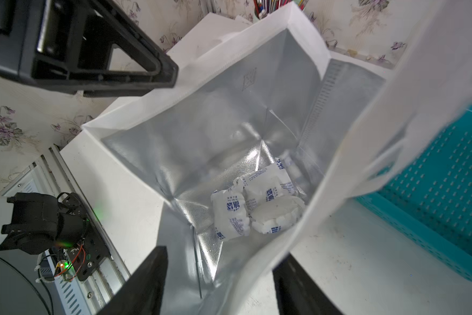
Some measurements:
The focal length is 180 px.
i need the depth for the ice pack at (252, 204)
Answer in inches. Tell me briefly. 13.6 inches, roughly.
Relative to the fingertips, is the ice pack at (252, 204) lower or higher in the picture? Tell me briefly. The ice pack at (252, 204) is higher in the picture.
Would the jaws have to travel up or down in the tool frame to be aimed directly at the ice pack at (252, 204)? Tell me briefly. It's down in the gripper's frame.
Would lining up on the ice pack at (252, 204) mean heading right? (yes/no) yes
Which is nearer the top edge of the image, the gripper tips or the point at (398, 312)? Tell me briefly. The gripper tips are nearer the top of the image than the point at (398, 312).
